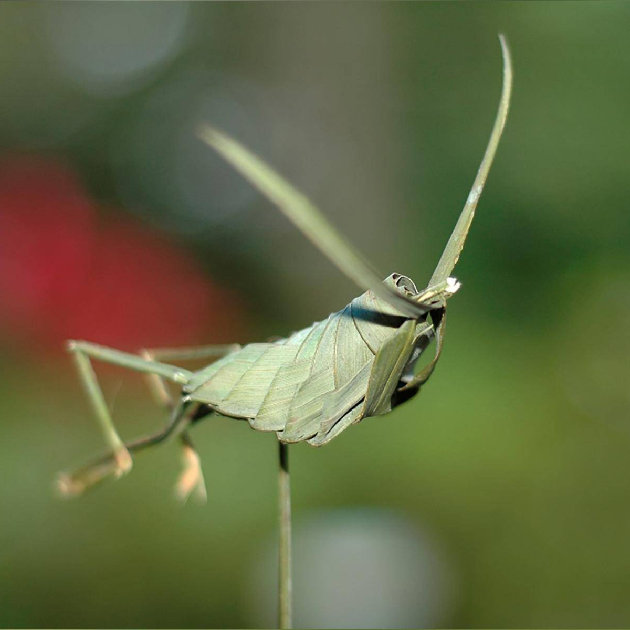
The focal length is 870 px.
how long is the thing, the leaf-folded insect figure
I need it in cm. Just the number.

16

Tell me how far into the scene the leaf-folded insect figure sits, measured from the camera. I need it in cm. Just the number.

25

